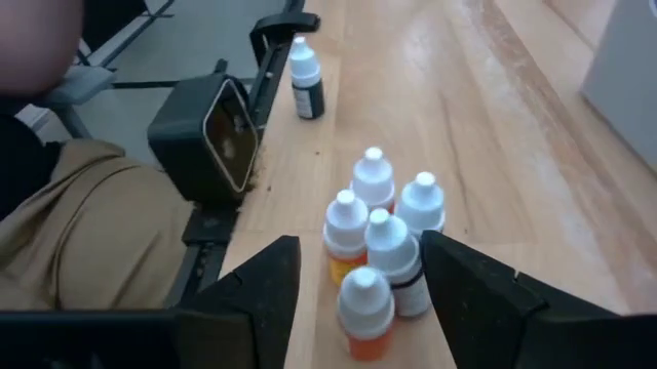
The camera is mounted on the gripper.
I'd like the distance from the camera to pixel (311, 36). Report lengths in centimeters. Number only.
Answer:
29.1
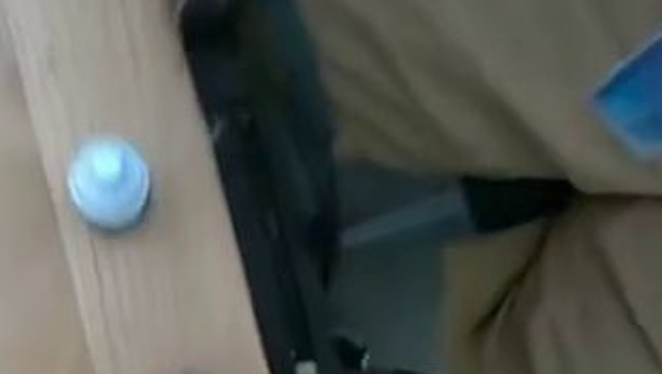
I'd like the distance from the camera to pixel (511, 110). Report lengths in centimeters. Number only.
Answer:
46.0
